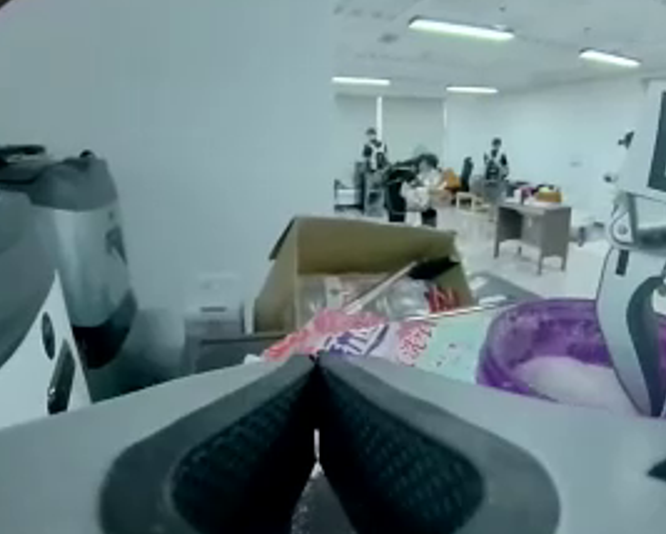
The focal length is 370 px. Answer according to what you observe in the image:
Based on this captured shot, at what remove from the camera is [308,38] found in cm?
124.3

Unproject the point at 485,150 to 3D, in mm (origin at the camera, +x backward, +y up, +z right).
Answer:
(-5317, 1656, 2317)

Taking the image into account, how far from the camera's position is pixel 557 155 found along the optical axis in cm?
486.6

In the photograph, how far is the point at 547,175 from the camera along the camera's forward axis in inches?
195.52

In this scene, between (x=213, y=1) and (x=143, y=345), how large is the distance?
4.322 feet

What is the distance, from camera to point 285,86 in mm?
1276

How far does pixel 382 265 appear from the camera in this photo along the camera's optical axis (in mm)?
1149

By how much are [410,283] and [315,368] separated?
1.045m

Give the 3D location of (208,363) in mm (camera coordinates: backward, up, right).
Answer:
(-495, -132, -162)

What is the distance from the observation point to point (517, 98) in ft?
16.553

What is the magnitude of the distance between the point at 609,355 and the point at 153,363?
1494 millimetres

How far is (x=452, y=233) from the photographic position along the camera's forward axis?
1.194m

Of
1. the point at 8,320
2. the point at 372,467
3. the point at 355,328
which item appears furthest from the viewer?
the point at 355,328

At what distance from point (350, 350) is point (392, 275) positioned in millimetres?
688

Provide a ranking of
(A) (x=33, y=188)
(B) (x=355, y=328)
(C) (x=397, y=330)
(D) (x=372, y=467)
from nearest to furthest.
(D) (x=372, y=467)
(C) (x=397, y=330)
(B) (x=355, y=328)
(A) (x=33, y=188)

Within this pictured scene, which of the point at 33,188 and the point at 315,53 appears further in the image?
the point at 315,53

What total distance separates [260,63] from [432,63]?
153.81 inches

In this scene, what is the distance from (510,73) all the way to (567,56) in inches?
32.62

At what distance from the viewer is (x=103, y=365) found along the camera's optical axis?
90.2 centimetres

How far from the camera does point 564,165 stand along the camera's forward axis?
482.2cm

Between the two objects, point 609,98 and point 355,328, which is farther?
point 609,98

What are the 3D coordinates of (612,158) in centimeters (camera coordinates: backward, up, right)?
(-446.3, 128.1, 387.6)

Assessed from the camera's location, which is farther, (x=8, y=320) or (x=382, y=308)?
(x=382, y=308)
